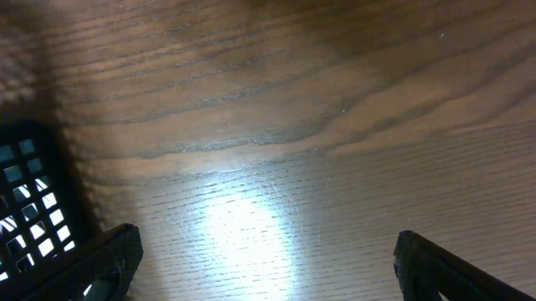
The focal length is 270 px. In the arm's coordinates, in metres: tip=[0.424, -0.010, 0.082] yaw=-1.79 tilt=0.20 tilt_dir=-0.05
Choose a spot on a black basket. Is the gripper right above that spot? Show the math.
Black basket: pixel (43, 225)
Where the gripper would land: (271, 167)
Error right in the picture ≈ -0.140 m
Error up in the picture ≈ -0.030 m
Picture right, in the arm's axes = (cos(yaw), sin(yaw)) = (cos(-1.79), sin(-1.79)) = (-0.217, -0.976)
Picture up, in the arm's axes = (-sin(yaw), cos(yaw)) = (0.976, -0.217)
Move = error right · picture right + error up · picture up = -0.140 · (-0.217, -0.976) + (-0.030) · (0.976, -0.217) = (0.001, 0.143) m
New position = tip + move = (0.424, -0.010) + (0.001, 0.143) = (0.425, 0.133) m
Distance to move = √(0.001² + 0.143²) = 0.143 m
Lined up (within 0.02 m)? 0.143 ≥ 0.02, so no
